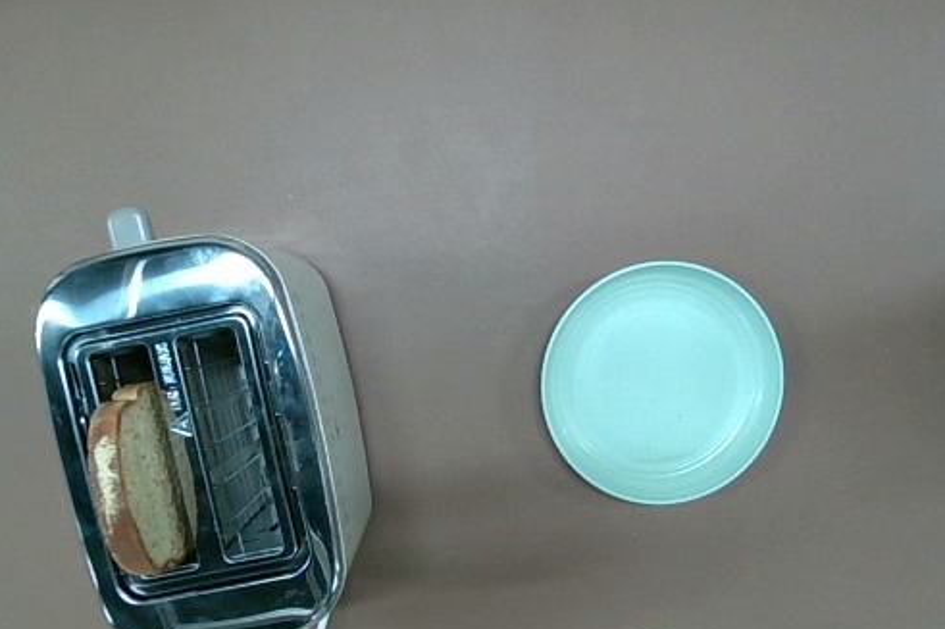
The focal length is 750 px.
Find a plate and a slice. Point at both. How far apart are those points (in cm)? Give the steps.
Plate: at (663, 372), depth ≈ 62.0 cm
Slice: at (137, 458), depth ≈ 40.9 cm
Gap in the image plane ≈ 34.8 cm
Depth gap = 62.0 − 40.9 = 21.1 cm
Straight-line distance = √(gap in the image plane² + depth gap²) = √(34.8² + 21.1²) = 40.7 cm
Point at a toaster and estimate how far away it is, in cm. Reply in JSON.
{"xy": [218, 320], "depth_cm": 42.9}
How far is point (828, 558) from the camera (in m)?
0.65
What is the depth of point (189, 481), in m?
0.44
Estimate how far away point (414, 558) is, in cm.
63.6
